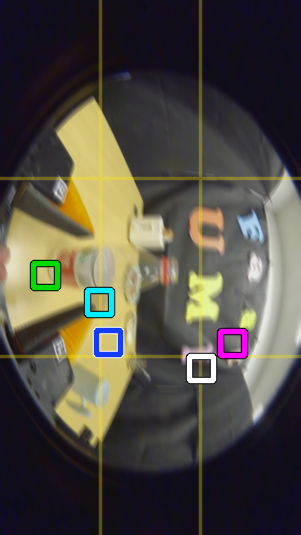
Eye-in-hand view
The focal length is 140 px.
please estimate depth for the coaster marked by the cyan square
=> 36 cm
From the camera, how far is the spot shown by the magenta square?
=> 85 cm
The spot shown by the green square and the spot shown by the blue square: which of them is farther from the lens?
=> The spot shown by the blue square
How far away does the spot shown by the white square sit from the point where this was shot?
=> 89 cm
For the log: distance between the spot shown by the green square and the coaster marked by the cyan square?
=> 22 cm
